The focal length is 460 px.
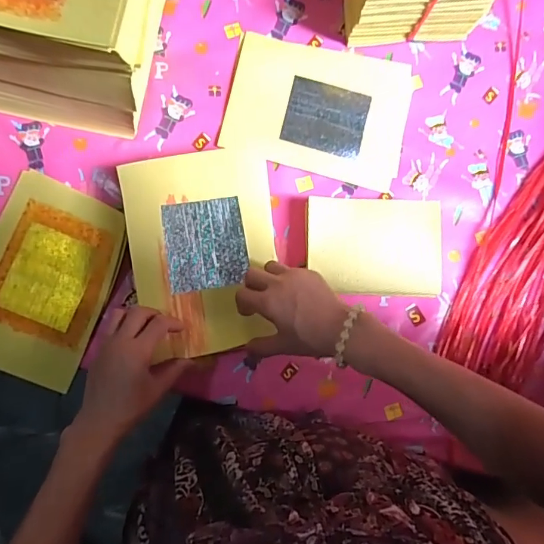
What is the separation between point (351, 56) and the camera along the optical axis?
603 mm

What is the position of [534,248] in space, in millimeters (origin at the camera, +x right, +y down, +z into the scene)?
(344, -31, 597)

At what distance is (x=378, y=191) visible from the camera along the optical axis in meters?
0.60

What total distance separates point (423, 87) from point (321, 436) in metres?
0.47

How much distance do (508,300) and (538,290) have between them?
1.69 inches

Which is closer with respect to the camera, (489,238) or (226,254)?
(226,254)

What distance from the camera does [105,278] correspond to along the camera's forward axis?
547mm

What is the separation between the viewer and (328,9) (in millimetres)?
607

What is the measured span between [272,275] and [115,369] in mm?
174

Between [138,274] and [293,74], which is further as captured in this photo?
[293,74]

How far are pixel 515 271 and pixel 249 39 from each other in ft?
1.51

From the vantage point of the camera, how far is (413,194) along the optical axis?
1.980ft

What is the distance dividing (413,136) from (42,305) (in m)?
0.52

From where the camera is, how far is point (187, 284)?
511 millimetres

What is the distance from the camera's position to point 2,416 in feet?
4.01

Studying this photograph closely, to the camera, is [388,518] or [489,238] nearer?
[388,518]

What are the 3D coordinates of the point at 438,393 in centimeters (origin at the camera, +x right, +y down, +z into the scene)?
(13.7, 10.0, 37.5)

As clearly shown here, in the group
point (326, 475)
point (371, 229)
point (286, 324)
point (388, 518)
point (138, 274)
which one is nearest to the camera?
point (388, 518)

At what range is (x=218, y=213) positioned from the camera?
1.708 ft

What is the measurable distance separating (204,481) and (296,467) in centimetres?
9.2

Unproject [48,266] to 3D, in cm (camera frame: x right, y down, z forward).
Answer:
(-26.8, -0.7, 54.8)

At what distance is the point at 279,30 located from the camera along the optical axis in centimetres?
60.0

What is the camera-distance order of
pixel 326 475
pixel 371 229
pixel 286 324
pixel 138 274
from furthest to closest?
pixel 371 229 → pixel 138 274 → pixel 286 324 → pixel 326 475
